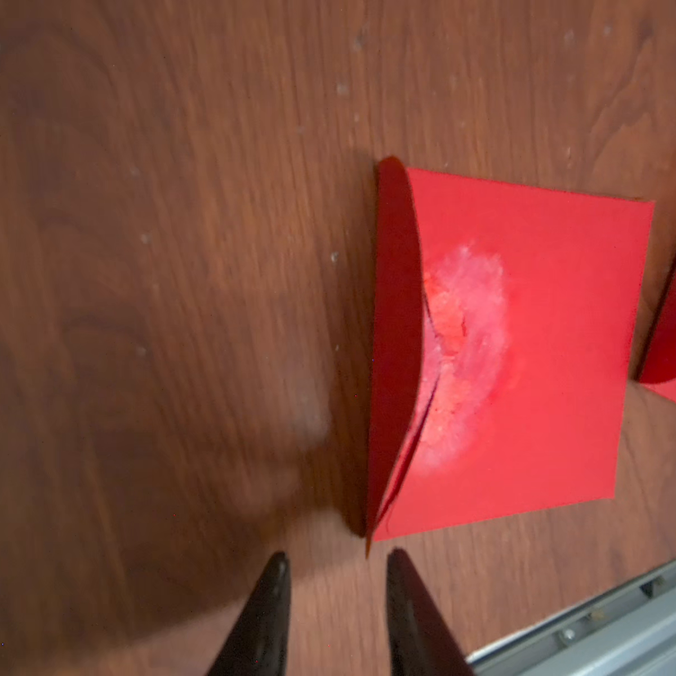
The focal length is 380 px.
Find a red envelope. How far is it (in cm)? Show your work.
Pixel: (510, 268)
Edges: (504, 515), (515, 185)
Span in the image = sqrt((515 - 504)**2 + (515 - 185)**2) = 330 px
Physical span ~ 10.7 cm
Distance from the camera = focal length * physical span / span in the image = 380 * 10.7 / 330 = 12.3 cm
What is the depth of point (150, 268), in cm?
9.5
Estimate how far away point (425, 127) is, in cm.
11.3
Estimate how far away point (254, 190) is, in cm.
10.1
